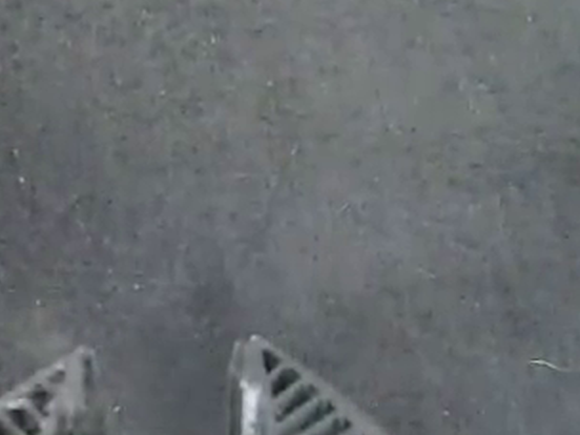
depth to pixel (x=439, y=231) ... 7.1 inches.
pixel (x=147, y=287) depth ... 6.5 inches.
farther from viewpoint pixel (x=535, y=56) vs pixel (x=69, y=311) ... Pixel (x=535, y=56).
pixel (x=445, y=166) distance to camera ... 7.3 inches.
depth at pixel (x=340, y=29) ... 7.5 inches.
depth at pixel (x=50, y=203) ... 6.5 inches.
